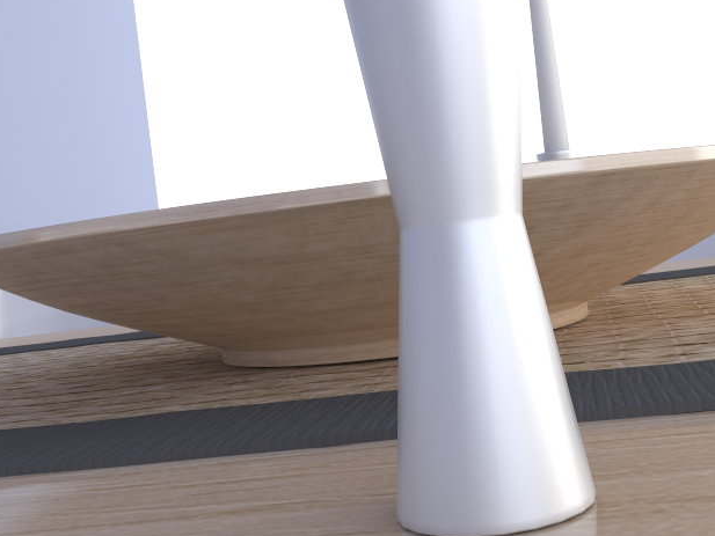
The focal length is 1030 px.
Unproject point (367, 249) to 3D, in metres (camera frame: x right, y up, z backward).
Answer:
(0.00, 0.01, -0.40)

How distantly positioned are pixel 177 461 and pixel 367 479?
9 cm

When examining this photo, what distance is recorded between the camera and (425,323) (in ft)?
0.72

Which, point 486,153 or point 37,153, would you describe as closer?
point 486,153

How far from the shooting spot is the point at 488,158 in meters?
0.22

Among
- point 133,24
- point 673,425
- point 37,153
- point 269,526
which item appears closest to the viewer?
point 269,526

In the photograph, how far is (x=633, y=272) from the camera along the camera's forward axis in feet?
1.70

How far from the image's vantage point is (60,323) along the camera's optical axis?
4.92 ft

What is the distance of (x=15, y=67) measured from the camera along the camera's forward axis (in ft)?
8.70

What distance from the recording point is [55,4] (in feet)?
9.44

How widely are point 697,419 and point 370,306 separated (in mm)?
190

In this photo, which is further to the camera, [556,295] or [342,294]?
[556,295]

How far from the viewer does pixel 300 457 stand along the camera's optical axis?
1.04 feet

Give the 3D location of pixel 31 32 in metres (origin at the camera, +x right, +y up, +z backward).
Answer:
(-0.85, 0.62, -2.74)

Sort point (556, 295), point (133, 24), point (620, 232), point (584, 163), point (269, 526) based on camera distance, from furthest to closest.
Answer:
point (133, 24)
point (556, 295)
point (620, 232)
point (584, 163)
point (269, 526)

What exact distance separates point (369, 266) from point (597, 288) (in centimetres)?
16

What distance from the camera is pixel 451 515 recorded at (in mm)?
214

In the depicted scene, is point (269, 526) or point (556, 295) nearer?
point (269, 526)

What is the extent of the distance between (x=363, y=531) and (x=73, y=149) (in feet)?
9.20

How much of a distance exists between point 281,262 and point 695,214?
188 millimetres

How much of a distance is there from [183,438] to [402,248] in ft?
0.54

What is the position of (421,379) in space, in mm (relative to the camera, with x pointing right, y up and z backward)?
(14, -24, -220)

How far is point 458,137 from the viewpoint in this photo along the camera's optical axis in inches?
8.5
